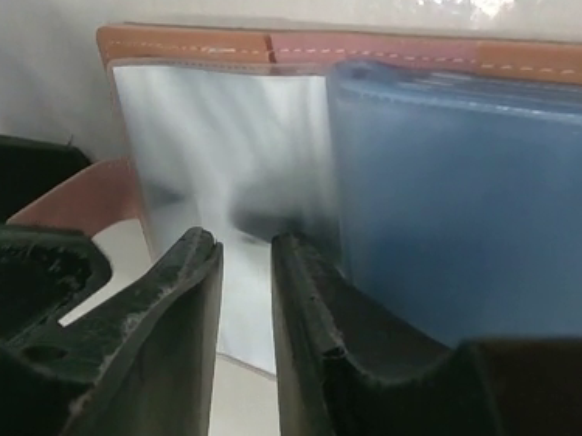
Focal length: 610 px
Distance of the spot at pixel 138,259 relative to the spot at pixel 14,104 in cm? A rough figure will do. Between the spot at pixel 14,104 and the spot at pixel 138,259, the distance is 7 cm.
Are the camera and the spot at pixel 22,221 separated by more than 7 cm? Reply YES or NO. YES
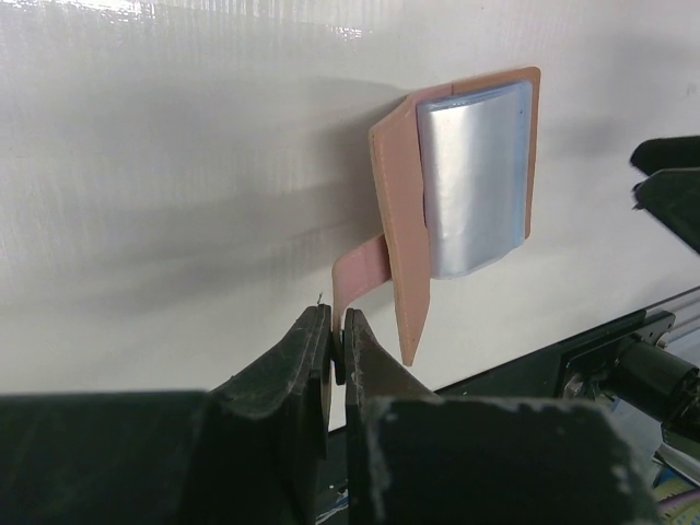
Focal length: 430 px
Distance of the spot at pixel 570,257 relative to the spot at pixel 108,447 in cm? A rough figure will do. Between the spot at pixel 108,447 and the spot at pixel 570,257, the distance is 35 cm.
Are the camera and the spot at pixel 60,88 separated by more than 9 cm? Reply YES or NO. YES
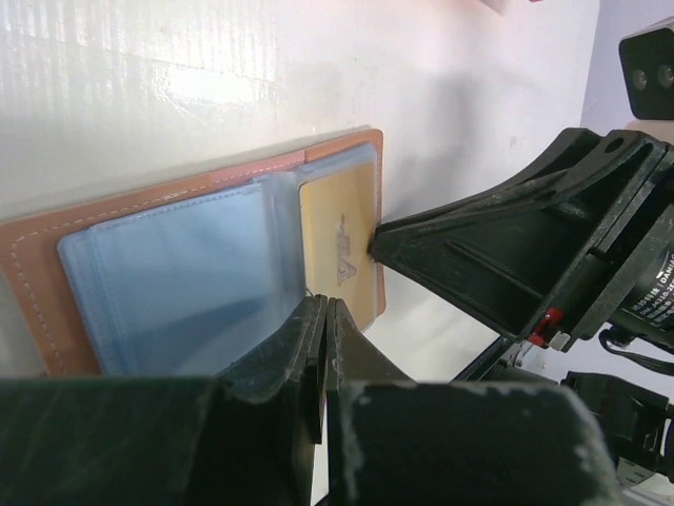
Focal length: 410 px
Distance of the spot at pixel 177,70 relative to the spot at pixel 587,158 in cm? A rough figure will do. Between the spot at pixel 587,158 and the spot at pixel 177,70, the distance is 17 cm.
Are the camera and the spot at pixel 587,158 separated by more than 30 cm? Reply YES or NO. NO
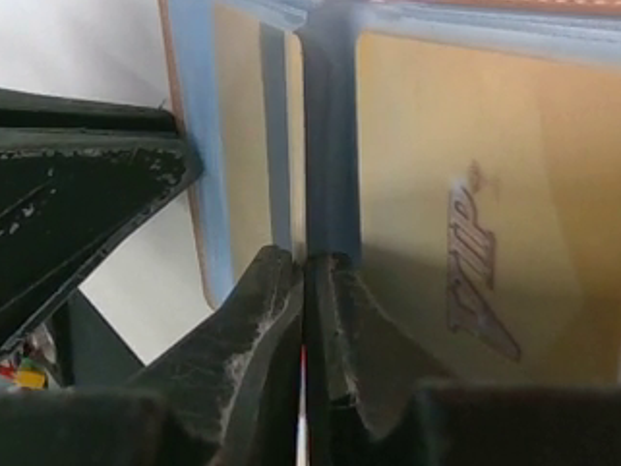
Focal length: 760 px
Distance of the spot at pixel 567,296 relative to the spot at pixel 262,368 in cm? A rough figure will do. Between the spot at pixel 262,368 and the spot at pixel 567,296, the distance is 5 cm.
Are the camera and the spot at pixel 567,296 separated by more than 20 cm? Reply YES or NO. NO
